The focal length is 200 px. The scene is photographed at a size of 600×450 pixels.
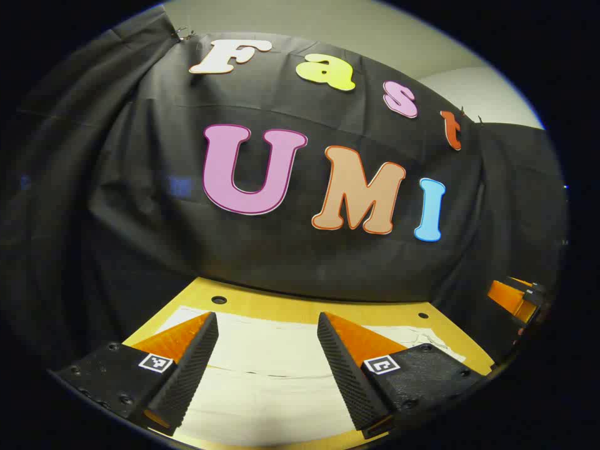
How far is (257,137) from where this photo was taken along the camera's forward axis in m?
0.54

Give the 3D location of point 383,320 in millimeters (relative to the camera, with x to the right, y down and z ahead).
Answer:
(335, 407, 639)

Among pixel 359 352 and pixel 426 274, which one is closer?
pixel 359 352

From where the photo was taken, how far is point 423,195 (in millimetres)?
651

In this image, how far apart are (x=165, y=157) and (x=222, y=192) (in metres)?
0.24

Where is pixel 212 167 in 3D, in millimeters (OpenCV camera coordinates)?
(-261, -200, 541)

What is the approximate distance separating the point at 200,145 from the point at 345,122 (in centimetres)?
47.5

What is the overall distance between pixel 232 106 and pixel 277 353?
2.650 feet

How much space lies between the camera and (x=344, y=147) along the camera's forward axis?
58.4 cm

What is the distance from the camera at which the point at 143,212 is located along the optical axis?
0.53 m

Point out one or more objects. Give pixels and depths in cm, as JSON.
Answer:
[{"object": "trousers", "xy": [271, 369], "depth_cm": 33.3}]

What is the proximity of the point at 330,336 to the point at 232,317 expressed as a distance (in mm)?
492

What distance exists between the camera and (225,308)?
54.7cm

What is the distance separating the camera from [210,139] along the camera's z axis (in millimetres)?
518

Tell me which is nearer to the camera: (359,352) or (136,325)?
(359,352)

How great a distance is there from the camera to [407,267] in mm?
720

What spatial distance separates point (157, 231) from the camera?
56.3cm

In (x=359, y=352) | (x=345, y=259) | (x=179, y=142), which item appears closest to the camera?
(x=359, y=352)
